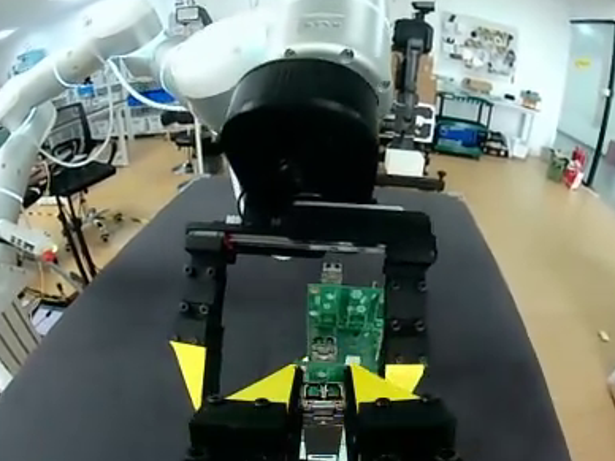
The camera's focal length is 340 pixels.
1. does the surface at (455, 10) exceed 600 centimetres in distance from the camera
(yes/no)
No
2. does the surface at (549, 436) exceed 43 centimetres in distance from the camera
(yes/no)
No
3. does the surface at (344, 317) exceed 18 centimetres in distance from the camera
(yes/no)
Yes
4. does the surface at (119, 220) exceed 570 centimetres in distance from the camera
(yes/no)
No
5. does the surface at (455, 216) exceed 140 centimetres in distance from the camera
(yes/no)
No
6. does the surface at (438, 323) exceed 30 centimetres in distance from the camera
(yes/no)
Yes
